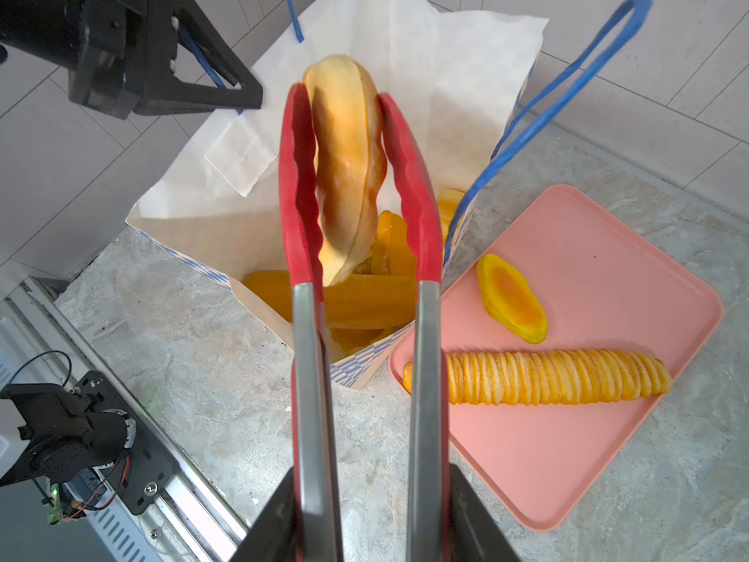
Query: If only the left half of the picture were kept, would the ridged baguette at column 546, row 384 be cropped out?
Result: yes
Query: Rotating the picture 90 degrees counterclockwise, which would sit farther right, the oval roll at column 512, row 299 or the ridged baguette at column 546, row 384?
Result: the ridged baguette
